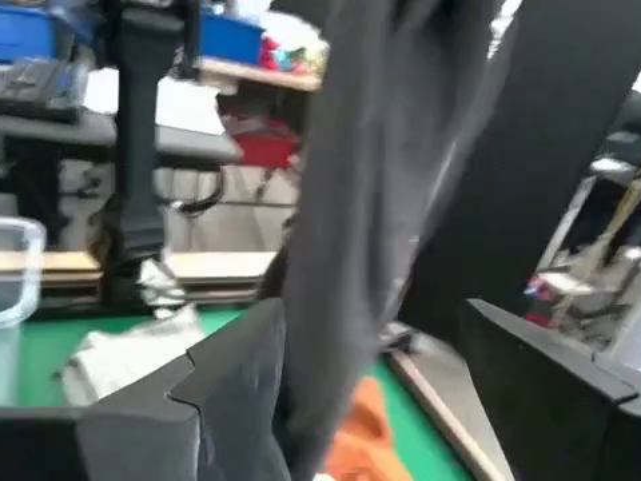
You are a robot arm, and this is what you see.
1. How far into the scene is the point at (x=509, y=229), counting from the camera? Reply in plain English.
The camera is 180.5 cm from the point at (x=509, y=229).
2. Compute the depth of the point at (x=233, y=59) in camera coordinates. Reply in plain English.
That's 222.2 cm.
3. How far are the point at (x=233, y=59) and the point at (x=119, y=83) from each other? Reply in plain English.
About 187.0 cm.
